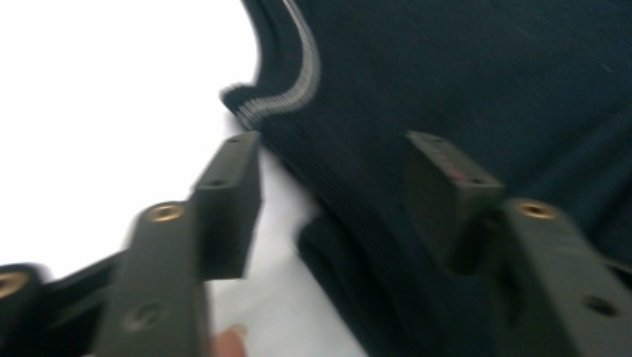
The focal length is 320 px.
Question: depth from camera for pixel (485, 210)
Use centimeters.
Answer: 7.7 cm

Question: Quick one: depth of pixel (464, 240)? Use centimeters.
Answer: 7.9 cm

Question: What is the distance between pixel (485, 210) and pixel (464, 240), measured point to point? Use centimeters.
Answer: 0.9 cm

